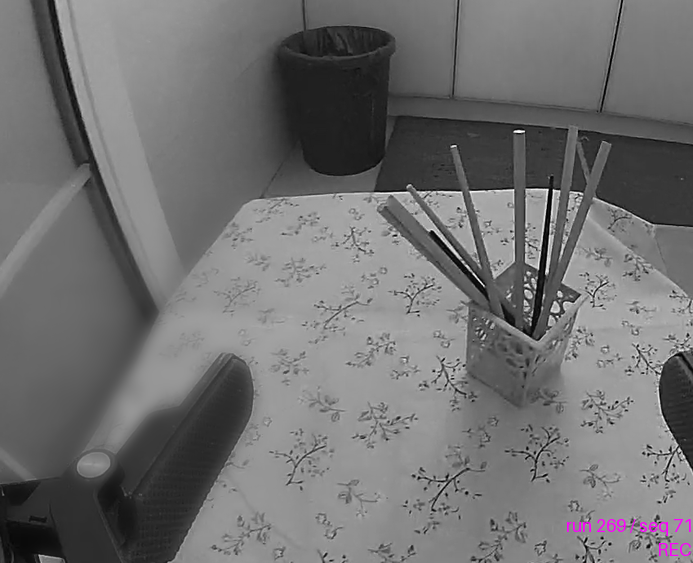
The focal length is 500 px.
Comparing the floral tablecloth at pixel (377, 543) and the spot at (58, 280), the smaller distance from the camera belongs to the floral tablecloth at pixel (377, 543).
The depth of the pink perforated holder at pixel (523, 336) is 36.6 centimeters.
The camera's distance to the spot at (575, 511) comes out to 35.1 centimeters.
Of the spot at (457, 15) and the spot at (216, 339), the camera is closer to the spot at (216, 339).
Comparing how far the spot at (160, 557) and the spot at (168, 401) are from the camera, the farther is the spot at (168, 401).
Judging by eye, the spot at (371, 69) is 99.6 centimeters from the camera.
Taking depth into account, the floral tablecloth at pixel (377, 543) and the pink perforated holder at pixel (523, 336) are 20.2 centimeters apart.
